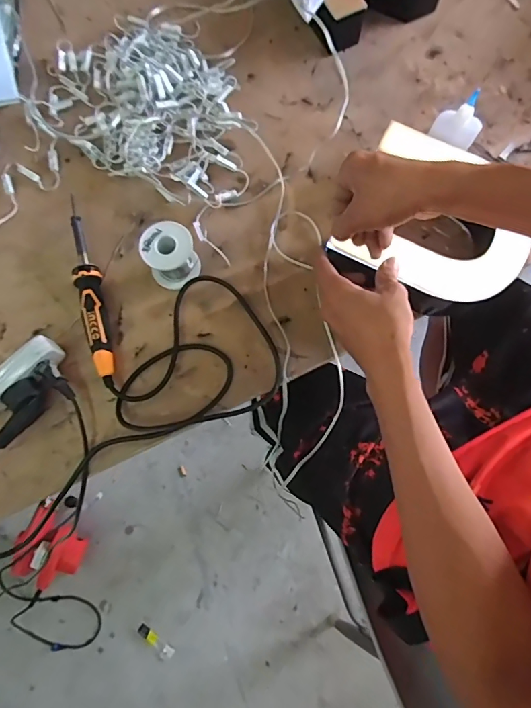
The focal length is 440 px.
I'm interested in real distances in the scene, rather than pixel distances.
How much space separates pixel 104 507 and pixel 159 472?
6.44 inches

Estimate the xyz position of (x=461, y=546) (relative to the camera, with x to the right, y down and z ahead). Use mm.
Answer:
(132, 129, 293)

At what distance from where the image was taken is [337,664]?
3.604ft

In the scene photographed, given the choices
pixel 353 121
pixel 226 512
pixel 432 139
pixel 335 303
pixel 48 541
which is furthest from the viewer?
pixel 226 512

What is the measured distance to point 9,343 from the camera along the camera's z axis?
48.0 cm

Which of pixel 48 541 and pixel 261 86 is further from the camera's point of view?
pixel 48 541

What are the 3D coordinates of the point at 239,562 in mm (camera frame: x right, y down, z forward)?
(-67, 537, 1122)

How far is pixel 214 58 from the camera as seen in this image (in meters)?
0.554

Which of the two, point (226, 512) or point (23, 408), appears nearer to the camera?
point (23, 408)

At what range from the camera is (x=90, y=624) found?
3.602ft

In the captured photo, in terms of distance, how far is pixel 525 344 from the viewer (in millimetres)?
501

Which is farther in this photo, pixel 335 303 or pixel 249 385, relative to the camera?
pixel 249 385

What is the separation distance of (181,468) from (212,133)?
888mm

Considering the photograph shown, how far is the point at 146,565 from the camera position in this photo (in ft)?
3.735

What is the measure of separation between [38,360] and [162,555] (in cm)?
88.4

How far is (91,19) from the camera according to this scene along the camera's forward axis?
1.918 feet

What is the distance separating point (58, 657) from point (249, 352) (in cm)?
107.5

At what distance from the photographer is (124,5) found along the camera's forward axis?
58.9cm

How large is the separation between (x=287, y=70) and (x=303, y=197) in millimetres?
180

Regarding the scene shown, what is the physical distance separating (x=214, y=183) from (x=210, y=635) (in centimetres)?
107.6

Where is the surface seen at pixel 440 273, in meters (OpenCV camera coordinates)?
(0.175, -0.081, 0.435)

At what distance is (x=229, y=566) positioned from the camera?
112.2 cm

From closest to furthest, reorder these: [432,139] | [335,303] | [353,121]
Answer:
[335,303], [432,139], [353,121]
